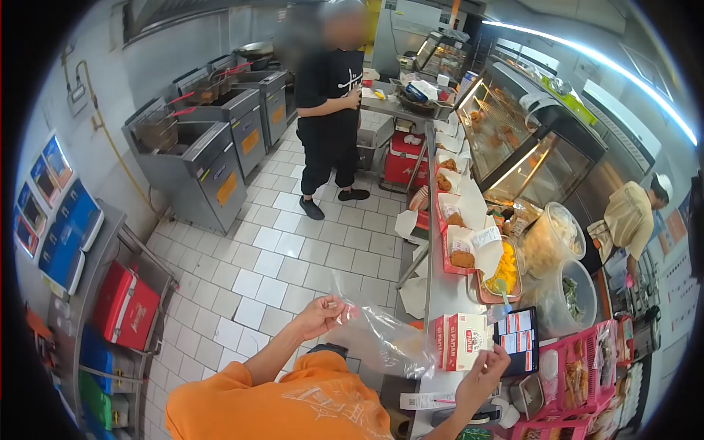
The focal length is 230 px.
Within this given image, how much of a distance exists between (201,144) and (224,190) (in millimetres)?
422

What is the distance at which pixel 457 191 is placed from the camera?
1023 mm

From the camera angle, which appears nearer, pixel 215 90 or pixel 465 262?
pixel 465 262

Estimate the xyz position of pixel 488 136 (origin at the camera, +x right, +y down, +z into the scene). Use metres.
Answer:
(0.787, -0.554, 1.154)

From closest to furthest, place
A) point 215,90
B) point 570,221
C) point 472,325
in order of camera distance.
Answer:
1. point 472,325
2. point 570,221
3. point 215,90

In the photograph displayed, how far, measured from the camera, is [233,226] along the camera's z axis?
1698 mm

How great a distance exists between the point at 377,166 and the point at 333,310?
1784 mm

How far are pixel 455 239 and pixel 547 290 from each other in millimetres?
456

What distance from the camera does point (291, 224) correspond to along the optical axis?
1.82m

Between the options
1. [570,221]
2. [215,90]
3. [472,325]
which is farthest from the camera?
[215,90]

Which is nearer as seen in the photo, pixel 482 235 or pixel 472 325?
pixel 472 325

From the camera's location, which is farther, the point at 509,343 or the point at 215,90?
the point at 215,90

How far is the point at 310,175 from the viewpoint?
4.934 ft

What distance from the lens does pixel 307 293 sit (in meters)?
1.52

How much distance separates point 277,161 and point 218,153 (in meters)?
1.09

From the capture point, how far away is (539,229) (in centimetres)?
75.2

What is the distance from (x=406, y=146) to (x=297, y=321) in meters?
1.68

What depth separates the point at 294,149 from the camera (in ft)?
7.87

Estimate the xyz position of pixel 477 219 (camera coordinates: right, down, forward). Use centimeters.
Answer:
(45.5, -2.5, 79.4)

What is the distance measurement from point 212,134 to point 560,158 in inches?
73.53

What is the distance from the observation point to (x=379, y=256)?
1.76 m

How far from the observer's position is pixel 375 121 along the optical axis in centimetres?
300.0

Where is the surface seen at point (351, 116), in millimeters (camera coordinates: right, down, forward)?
(-53, -656, 1245)
